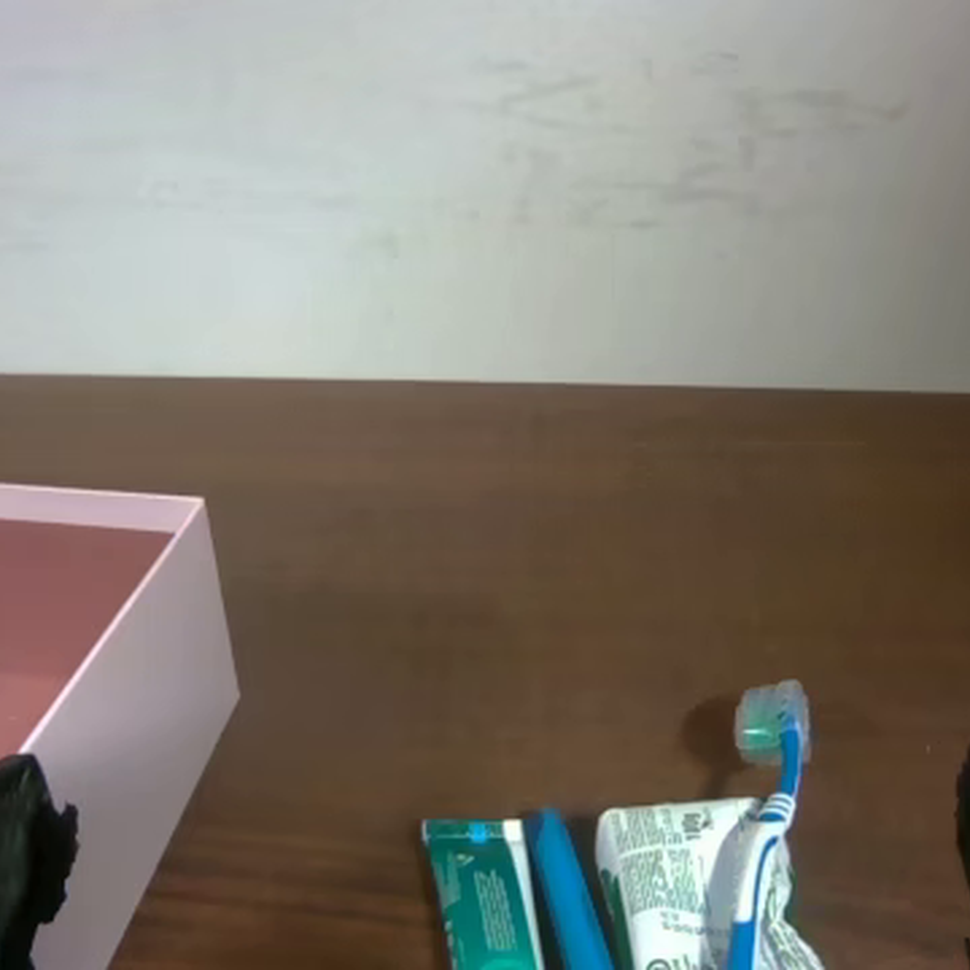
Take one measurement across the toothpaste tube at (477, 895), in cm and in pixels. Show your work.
Physical span ≈ 2.6 cm
Opposite edges: (440, 901), (528, 888)
Apparent span = sqrt((528 - 440)^2 + (901 - 888)^2) = 89 px
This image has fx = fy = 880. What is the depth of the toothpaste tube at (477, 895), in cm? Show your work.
Distance = focal length * physical span / apparent span = 880 * 2.6 / 89 = 25.7 cm
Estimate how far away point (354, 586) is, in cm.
41.6
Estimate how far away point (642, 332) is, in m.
0.609
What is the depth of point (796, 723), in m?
0.288
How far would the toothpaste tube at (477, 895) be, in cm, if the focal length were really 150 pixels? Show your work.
Distance = focal length * physical span / apparent span = 150 * 2.6 / 89 = 4.4 cm
